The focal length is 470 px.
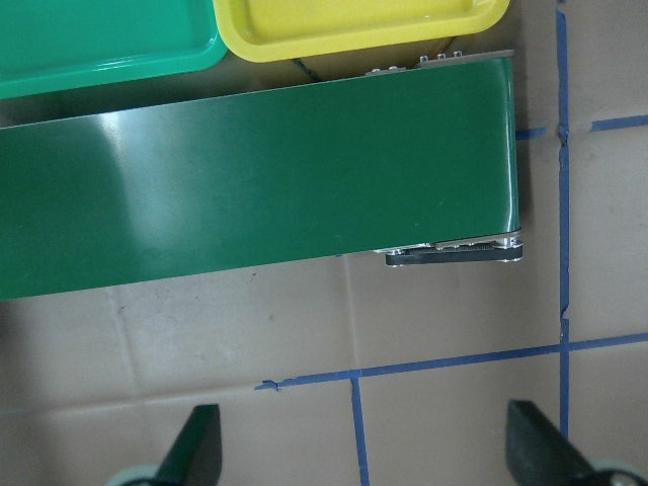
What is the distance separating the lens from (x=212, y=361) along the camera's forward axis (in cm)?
52.3

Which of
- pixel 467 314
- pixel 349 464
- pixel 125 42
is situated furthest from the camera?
pixel 349 464

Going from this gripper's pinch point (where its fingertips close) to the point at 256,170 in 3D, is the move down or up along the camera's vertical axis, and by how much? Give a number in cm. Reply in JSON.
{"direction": "up", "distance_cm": 12.0}

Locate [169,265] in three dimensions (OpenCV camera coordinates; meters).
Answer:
(-0.144, 0.023, 0.421)

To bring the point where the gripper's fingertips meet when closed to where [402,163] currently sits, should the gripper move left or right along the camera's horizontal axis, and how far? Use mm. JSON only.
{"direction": "right", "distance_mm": 52}

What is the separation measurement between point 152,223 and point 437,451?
41.4cm

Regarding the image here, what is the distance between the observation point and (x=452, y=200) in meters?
0.41

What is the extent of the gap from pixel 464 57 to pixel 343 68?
0.382 feet

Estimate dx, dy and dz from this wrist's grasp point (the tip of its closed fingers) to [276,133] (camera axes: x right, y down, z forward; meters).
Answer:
(-0.056, -0.151, 0.239)

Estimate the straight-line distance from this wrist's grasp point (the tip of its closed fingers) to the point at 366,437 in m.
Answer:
0.43

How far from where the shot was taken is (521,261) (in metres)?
0.51

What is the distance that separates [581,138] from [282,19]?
0.32m

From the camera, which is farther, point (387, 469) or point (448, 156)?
point (387, 469)

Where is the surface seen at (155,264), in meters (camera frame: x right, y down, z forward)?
(-0.157, 0.022, 0.421)

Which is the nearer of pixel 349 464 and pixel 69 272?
pixel 69 272

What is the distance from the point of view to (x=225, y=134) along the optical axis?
39.8 centimetres

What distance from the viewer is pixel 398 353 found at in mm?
526

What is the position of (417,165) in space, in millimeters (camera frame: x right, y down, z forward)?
(76, -65, 407)

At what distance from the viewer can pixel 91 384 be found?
0.53 m

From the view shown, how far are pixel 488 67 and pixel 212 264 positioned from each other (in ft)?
0.96

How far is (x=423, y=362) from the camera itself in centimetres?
52.9

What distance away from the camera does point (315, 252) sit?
42.2cm

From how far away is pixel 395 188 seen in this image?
1.349 feet

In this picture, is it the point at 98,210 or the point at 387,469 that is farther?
the point at 387,469

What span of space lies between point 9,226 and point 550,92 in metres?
0.52

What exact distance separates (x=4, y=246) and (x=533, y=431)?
45.0 centimetres

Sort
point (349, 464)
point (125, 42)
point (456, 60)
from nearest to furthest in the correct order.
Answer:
point (456, 60) → point (125, 42) → point (349, 464)
